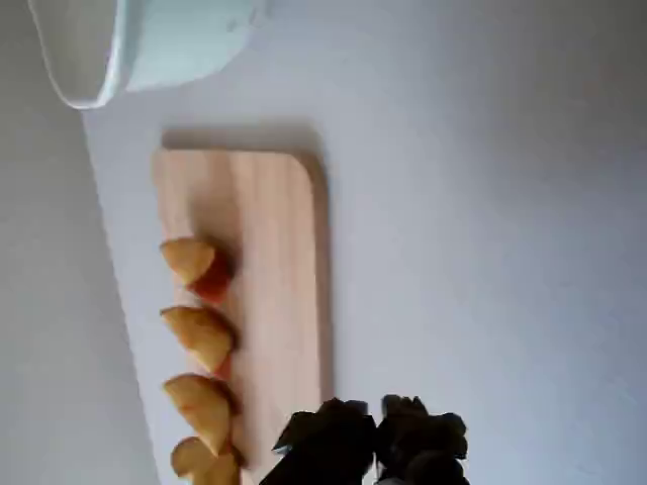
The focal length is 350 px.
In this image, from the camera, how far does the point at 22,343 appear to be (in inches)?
14.13

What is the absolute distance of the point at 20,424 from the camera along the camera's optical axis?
0.366m

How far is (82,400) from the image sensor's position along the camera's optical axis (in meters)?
0.395

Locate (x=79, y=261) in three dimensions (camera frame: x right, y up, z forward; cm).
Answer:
(-23.1, 0.5, 37.6)

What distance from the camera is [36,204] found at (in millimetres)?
350

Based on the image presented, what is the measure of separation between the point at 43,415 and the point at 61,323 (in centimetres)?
10.2

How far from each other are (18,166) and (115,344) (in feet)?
0.680

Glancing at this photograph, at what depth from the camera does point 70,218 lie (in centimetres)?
36.7

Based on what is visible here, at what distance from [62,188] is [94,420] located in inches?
10.28

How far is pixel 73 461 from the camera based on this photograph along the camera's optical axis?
0.397 meters

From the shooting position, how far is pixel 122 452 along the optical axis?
42.5 cm

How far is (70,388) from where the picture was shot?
0.387 m

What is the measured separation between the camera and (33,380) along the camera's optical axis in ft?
1.208

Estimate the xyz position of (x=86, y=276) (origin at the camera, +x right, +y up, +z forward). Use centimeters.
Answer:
(-22.6, -1.2, 38.2)

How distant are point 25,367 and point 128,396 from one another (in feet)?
0.367

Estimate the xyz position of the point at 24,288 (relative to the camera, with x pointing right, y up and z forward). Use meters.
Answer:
(-0.272, -0.023, 0.354)
